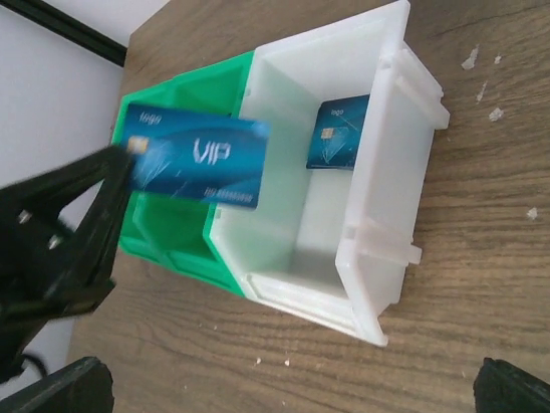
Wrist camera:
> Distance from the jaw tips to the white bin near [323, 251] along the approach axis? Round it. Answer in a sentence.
The forward offset of the white bin near [323, 251] from the gripper's fingertips along the approach axis is 20cm.
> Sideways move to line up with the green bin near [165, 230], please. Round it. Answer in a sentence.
The horizontal offset in the image from the tool tip to the green bin near [165, 230] is 12cm left.
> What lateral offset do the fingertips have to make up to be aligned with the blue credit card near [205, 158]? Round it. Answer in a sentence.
The sideways correction needed to align the end effector with the blue credit card near [205, 158] is 5cm left.
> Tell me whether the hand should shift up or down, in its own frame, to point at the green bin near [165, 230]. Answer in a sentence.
To aim directly at the green bin near [165, 230], the end effector must shift, in its own frame, down.
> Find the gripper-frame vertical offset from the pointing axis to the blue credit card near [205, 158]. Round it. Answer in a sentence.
The tool-frame vertical offset from the gripper line to the blue credit card near [205, 158] comes out to 2cm up.
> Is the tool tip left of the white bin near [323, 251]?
yes
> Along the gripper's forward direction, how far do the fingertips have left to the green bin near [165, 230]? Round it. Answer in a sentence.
The fingertips would come level with the green bin near [165, 230] after a forward move of 27cm.
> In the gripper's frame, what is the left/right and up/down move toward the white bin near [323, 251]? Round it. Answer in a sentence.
Aligning the claw with the white bin near [323, 251] in the tool frame takes 2cm right and 6cm down.
